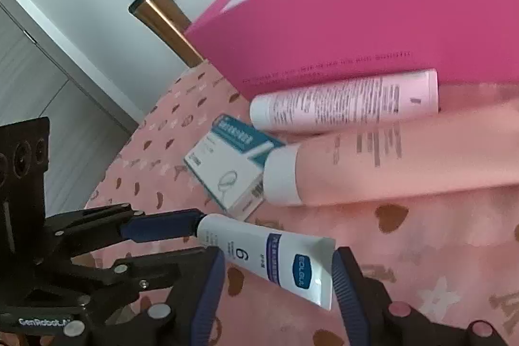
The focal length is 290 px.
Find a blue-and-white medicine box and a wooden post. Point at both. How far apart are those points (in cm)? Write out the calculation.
Blue-and-white medicine box: pixel (231, 162), depth ≈ 23.3 cm
Wooden post: pixel (168, 19), depth ≈ 47.6 cm
Difference in the image plane ≈ 34.2 cm
Depth difference = 47.6 - 23.3 = 24.3 cm
Straight-line distance = sqrt(difference in the image plane^2 + depth difference^2) = sqrt(34.2^2 + 24.3^2) = 42.0 cm
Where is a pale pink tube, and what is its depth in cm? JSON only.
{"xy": [344, 101], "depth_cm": 19.2}
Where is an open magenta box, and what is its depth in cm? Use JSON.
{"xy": [383, 15], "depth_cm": 15.5}
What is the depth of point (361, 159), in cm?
14.8
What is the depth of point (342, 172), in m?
0.150
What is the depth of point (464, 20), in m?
0.127
